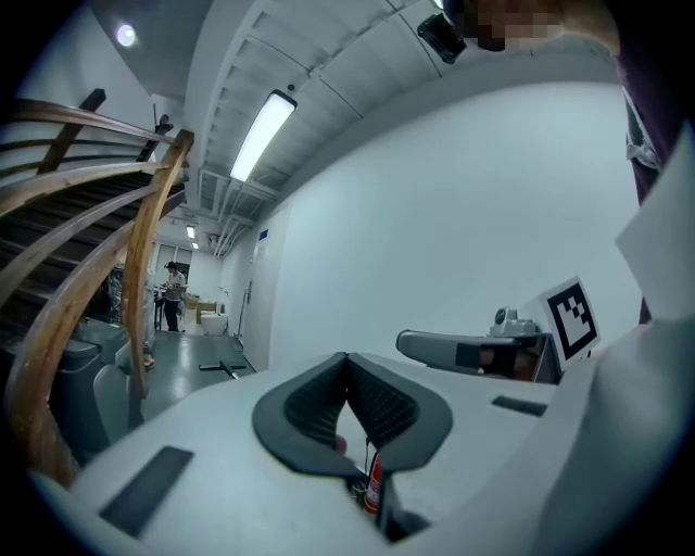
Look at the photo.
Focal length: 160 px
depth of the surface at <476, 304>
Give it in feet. 1.7
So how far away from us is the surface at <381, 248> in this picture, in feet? 2.8
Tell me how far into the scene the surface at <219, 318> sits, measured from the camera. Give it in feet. 11.9
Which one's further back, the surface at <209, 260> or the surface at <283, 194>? surface at <209, 260>
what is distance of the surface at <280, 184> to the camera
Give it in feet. 7.2
